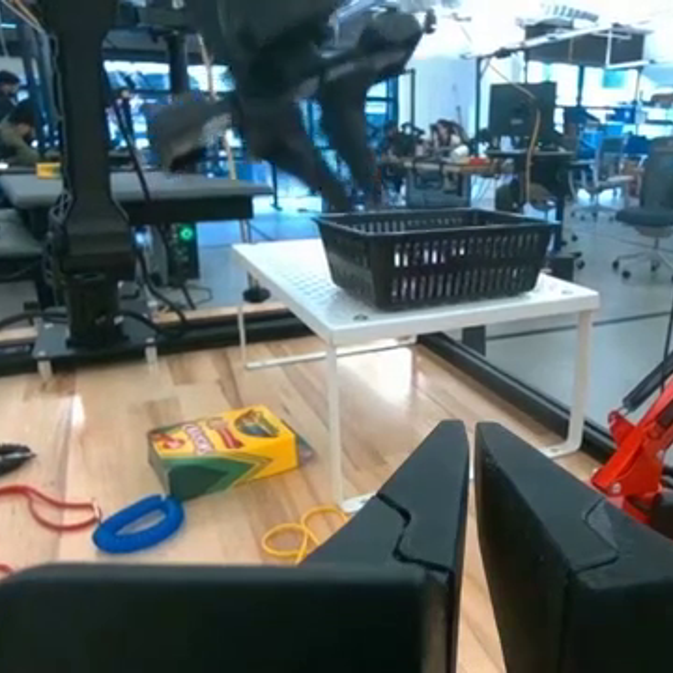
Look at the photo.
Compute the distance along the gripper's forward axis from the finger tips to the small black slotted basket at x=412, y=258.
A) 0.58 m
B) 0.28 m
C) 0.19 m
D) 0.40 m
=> B
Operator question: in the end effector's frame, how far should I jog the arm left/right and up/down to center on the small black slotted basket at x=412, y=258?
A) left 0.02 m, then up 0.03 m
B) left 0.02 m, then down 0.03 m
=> B
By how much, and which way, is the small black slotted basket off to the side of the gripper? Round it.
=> left 0.02 m
